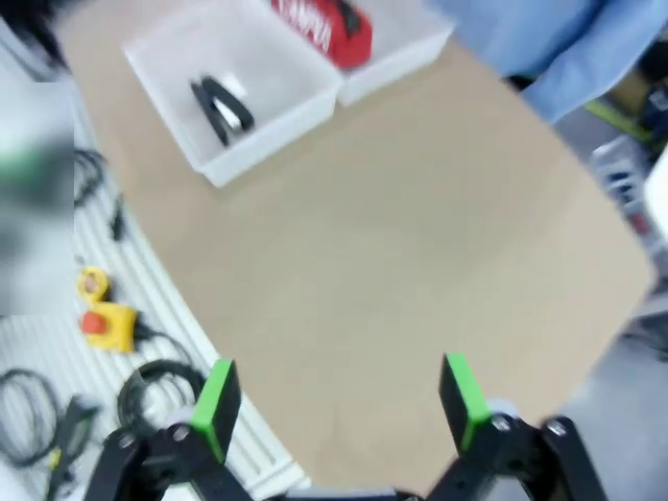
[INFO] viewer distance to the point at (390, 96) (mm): 529
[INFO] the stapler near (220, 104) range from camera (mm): 513
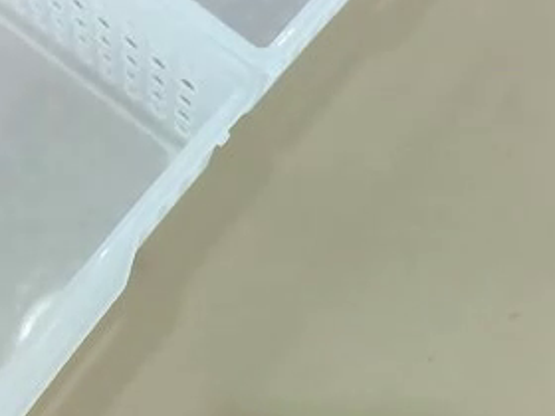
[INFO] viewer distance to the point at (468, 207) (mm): 283
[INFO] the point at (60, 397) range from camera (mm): 247
